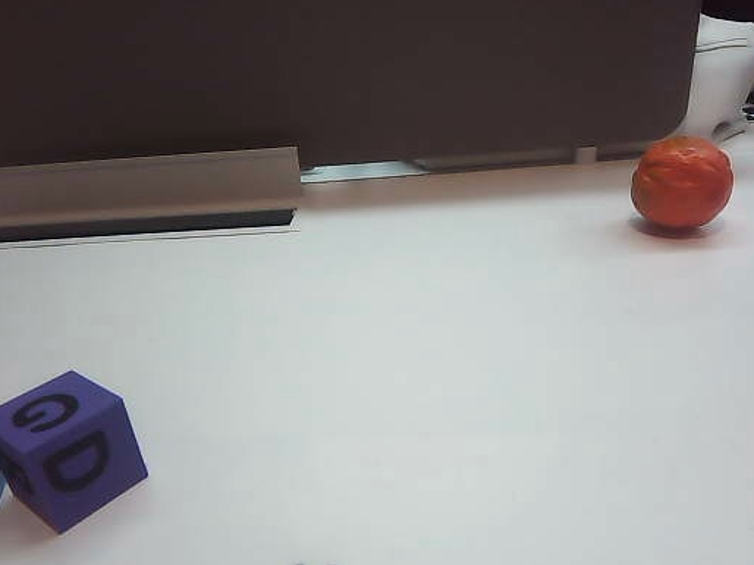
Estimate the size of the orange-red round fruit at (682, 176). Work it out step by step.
True size ~ 7.4 cm
Edges: (682, 137), (682, 228)
Size in pixels = 228 - 137 = 91 px
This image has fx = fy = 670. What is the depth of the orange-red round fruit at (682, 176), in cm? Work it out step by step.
Distance = focal length * true size / size in pixels = 670 * 7.4 / 91 = 54.5 cm
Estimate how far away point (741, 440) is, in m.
0.343
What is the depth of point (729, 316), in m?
0.450
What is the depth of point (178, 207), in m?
0.752
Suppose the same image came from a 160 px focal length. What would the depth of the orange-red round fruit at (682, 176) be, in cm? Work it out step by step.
Distance = focal length * true size / size in pixels = 160 * 7.4 / 91 = 13.0 cm
